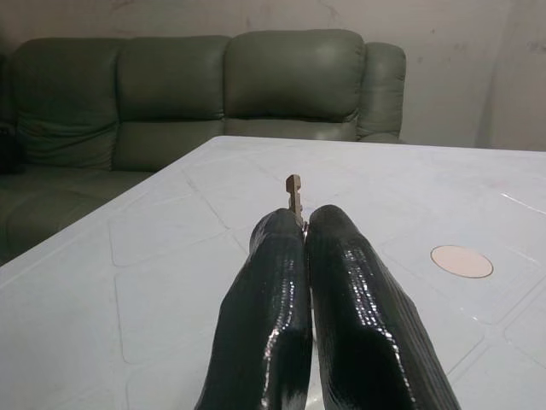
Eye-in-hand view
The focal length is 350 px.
Tell me the distance between the camera and pixel <72, 271>. (Unit: millimeters) Roughly is fine.
=> ~288 mm
Can you tell how far pixel <479, 273> is from the camera? (Unit: millimeters) Roughly is fine.
=> ~283 mm
Quick one: depth of pixel <370, 190>? (Unit: millimeters) Roughly is fine.
=> ~452 mm
Estimate how far from the lens pixel <444, 219> is. (Unit: millimeters) Roughly is fine.
=> ~375 mm
Where along the depth axis is pixel <412, 241>, counting from the camera? (Unit: millimeters) Roughly is fine.
=> ~332 mm
From this vantage point, how far off is pixel <208, 271>? (Unit: millimeters) Roughly is fine.
=> ~288 mm
